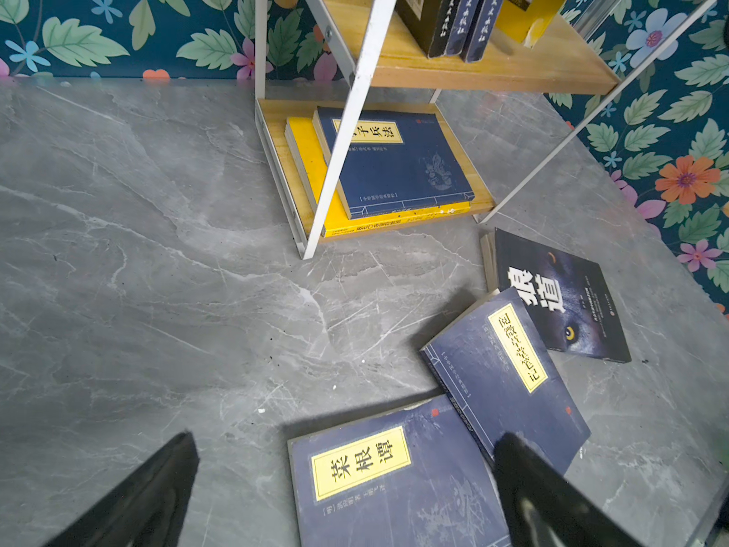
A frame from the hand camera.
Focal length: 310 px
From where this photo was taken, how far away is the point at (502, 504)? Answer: 9 centimetres
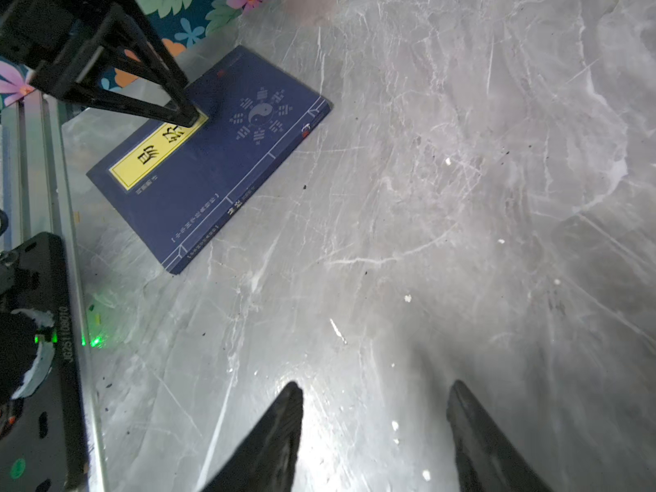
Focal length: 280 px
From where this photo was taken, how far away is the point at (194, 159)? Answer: 26 centimetres
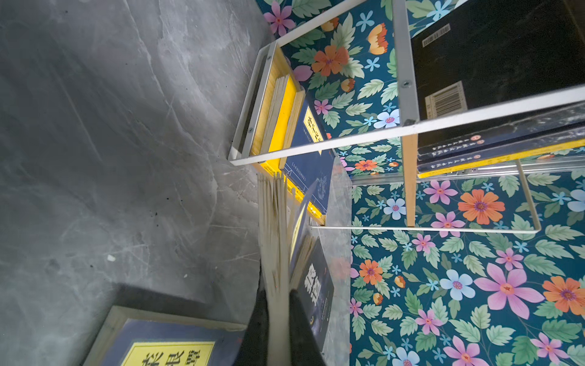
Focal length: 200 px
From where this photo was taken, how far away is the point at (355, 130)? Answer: 63 centimetres
